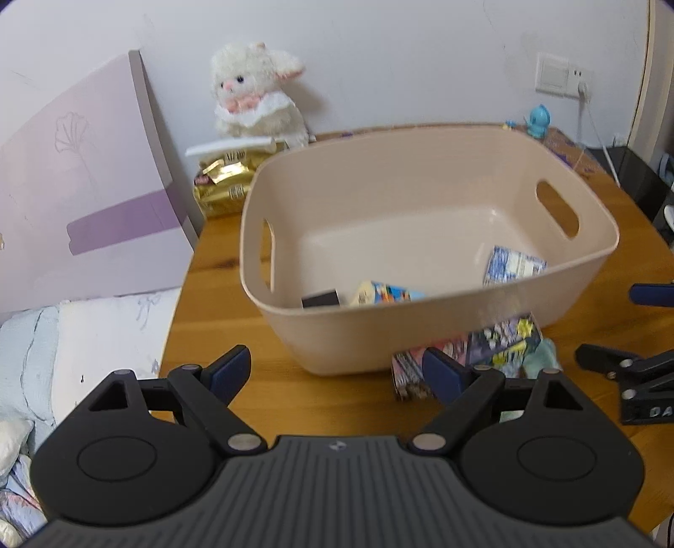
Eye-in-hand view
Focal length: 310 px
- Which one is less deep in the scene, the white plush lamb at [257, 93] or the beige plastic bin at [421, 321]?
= beige plastic bin
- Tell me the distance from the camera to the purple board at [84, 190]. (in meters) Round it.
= 0.51
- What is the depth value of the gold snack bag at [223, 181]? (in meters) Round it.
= 0.41
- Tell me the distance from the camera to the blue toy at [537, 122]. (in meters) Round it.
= 0.49
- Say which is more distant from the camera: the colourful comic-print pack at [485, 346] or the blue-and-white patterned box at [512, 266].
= blue-and-white patterned box
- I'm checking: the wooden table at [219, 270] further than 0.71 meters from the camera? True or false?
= False
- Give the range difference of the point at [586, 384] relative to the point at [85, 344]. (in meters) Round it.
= -0.44
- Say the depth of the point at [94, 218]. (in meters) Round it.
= 0.56
